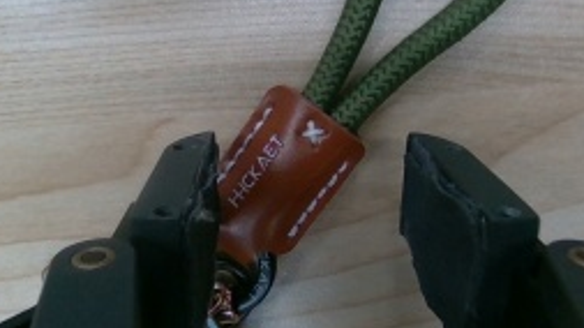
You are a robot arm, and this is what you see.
Suppose the green braided lanyard seen at column 478, row 1 gets packed so it sits right over the brown leather tag seen at column 294, row 153. In the photo, does the green braided lanyard seen at column 478, row 1 move right or left? Answer in JSON.
Answer: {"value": "left"}
Which direction should the brown leather tag seen at column 294, row 153 be nudged, left or right, to bring it sideways toward the green braided lanyard seen at column 478, row 1 in the picture? Answer in JSON.
Answer: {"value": "right"}
Suppose the image is a map with north at the top. Is the green braided lanyard seen at column 478, row 1 north of the brown leather tag seen at column 294, row 153? Answer in JSON.
Answer: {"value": "yes"}
